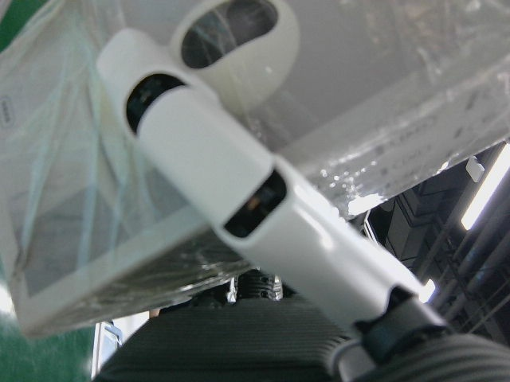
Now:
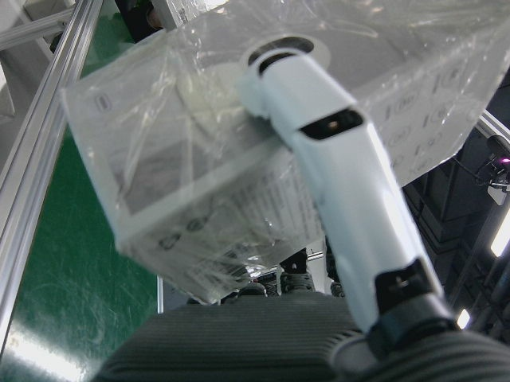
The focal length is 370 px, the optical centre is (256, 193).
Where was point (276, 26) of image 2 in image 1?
out of view
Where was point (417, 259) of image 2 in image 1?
on the gripper
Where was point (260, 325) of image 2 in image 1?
on the gripper
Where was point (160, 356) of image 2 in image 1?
on the gripper
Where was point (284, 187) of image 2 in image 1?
out of view
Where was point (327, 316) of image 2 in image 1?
on the gripper
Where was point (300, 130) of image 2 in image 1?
moved
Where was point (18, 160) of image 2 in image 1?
out of view
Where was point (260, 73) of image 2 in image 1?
moved
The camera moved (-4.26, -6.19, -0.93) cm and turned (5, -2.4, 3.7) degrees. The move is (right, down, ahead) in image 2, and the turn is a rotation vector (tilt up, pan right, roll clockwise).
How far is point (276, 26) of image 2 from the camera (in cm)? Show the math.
Match in image 1: out of view, so can't triangulate
Estimated depth: about 17.2 cm
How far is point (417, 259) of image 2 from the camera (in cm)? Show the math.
Match in image 1: it moves with the camera, so can't triangulate
Estimated depth: about 7.5 cm
